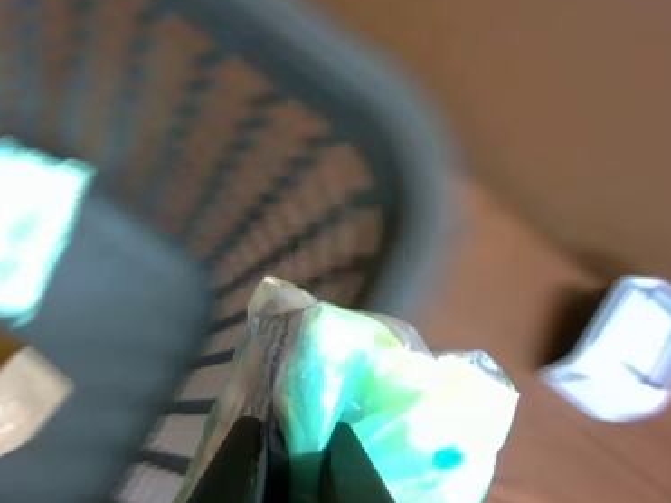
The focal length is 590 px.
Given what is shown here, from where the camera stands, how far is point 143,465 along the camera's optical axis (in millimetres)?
373

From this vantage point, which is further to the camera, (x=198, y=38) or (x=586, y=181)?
(x=586, y=181)

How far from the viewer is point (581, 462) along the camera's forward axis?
1.964ft

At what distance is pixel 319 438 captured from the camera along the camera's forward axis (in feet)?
0.28

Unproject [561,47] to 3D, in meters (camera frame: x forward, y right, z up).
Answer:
(0.514, 0.192, 0.174)

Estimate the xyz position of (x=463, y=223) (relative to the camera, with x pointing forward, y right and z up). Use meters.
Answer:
(0.632, 0.134, 0.030)

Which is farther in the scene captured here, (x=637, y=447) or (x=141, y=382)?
(x=637, y=447)

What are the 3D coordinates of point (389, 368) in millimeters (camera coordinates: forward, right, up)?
(101, 9, -20)

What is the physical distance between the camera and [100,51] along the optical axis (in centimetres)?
31.3

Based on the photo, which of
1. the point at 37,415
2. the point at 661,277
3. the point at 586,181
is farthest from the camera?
the point at 661,277

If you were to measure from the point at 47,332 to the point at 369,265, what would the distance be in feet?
0.86

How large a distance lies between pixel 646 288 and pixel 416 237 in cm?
42.7

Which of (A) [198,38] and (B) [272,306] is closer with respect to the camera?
(B) [272,306]

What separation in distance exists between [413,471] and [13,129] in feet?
1.32

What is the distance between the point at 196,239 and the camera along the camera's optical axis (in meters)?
0.43

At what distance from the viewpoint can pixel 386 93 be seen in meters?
0.26

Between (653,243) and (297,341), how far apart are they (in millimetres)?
627

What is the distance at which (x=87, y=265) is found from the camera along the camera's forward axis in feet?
1.41

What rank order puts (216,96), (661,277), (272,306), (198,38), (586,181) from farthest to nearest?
(661,277)
(586,181)
(216,96)
(198,38)
(272,306)

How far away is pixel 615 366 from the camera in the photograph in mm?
569

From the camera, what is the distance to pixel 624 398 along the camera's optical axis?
57.3 centimetres

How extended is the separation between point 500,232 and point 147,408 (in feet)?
1.35

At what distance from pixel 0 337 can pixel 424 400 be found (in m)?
0.37
